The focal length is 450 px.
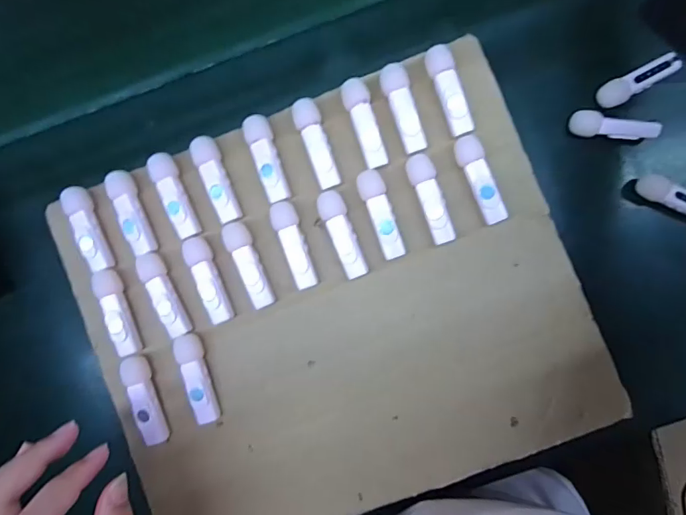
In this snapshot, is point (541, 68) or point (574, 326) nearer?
point (574, 326)

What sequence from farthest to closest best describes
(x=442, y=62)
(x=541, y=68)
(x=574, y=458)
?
(x=574, y=458) → (x=541, y=68) → (x=442, y=62)

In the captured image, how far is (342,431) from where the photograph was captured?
0.325 m

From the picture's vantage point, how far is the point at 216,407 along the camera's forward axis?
0.326 m

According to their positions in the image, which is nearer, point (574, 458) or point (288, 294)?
point (288, 294)

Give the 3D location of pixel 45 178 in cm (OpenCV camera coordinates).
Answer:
(-26.6, -7.0, 40.0)

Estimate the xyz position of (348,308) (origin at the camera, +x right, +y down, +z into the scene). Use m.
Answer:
(0.004, 0.038, 0.331)

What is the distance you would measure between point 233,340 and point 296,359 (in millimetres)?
49

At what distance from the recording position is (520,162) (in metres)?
0.321

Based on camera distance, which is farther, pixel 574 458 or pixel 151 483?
pixel 574 458

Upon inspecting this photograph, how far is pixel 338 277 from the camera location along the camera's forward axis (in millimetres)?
331

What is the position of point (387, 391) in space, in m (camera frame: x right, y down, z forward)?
(0.032, 0.097, 0.325)

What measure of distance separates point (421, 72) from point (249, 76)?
154mm

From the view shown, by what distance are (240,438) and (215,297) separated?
10.6cm

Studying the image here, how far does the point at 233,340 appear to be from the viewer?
334 mm

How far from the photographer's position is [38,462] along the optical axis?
0.789 ft

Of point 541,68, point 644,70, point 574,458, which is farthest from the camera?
point 574,458

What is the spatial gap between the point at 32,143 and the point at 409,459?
409 millimetres

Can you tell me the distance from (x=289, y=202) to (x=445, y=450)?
21.1 centimetres

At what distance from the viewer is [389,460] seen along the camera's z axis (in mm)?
322

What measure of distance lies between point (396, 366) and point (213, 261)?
15.6 cm

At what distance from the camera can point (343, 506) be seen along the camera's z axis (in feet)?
1.059

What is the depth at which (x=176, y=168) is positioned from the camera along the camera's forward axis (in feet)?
1.097
